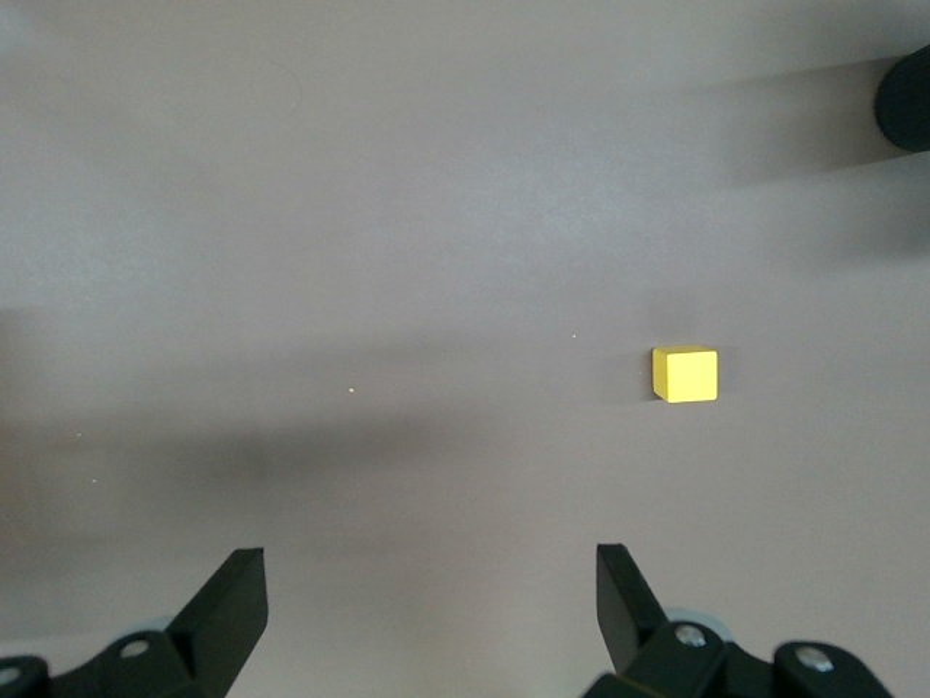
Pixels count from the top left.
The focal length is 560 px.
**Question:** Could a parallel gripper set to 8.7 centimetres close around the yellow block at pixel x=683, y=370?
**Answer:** Yes.

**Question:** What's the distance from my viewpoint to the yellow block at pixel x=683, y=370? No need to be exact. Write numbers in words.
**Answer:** Fifty-six centimetres.

